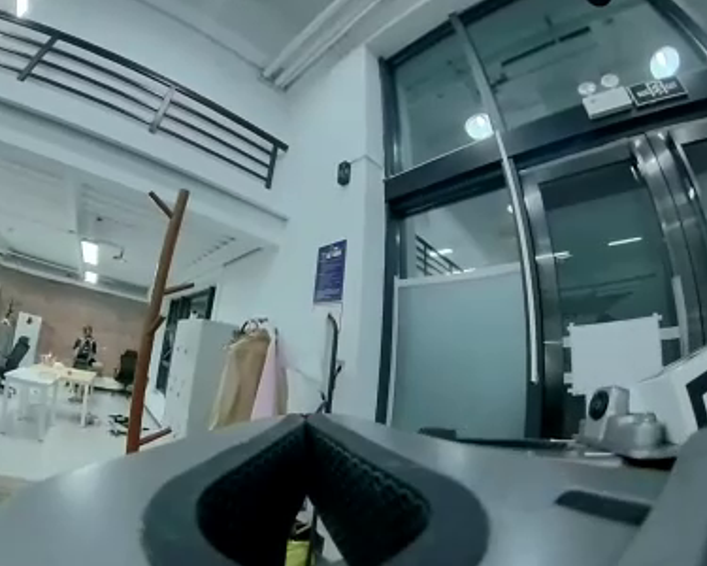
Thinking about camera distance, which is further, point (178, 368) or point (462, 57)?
point (178, 368)

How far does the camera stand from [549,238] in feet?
4.923

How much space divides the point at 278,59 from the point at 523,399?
417.1cm

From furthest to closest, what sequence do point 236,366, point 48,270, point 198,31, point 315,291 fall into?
1. point 48,270
2. point 198,31
3. point 315,291
4. point 236,366

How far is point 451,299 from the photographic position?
1.888 meters

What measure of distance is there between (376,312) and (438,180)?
104.7 centimetres

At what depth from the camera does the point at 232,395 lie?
60.94 inches

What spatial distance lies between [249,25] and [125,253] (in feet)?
12.807

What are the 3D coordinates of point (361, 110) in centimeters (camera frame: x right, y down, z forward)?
(10.9, -155.4, 235.1)

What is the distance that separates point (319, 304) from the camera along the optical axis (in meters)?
2.088

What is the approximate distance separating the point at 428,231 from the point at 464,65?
5.332ft

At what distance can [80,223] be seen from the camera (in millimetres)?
2435

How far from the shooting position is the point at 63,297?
4.350 m

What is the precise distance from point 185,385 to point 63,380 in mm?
2430

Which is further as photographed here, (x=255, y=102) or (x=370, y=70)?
(x=255, y=102)

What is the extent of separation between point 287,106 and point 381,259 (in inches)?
109.92

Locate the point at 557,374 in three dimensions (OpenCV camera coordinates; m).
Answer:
(1.056, 0.462, 1.320)

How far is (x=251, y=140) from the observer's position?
2.834 meters

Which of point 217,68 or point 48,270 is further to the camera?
point 48,270

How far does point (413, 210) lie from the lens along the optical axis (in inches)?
88.50

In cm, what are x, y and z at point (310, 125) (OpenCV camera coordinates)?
(-43.8, -175.8, 289.2)

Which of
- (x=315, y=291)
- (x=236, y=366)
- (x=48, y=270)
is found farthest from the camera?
(x=48, y=270)

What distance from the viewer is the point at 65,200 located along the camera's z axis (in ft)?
6.915
